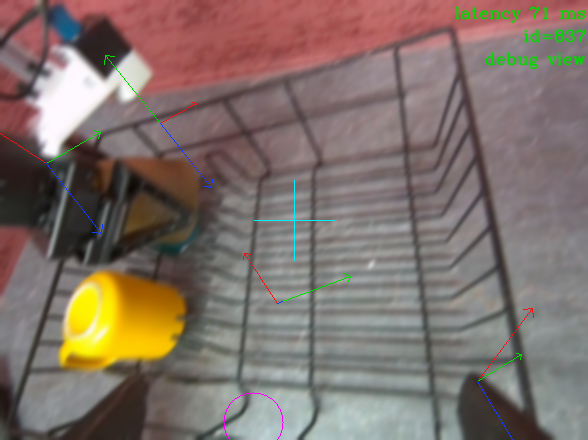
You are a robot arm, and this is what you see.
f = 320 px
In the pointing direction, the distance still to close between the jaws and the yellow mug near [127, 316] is 17.7 centimeters.
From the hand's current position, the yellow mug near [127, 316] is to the left.
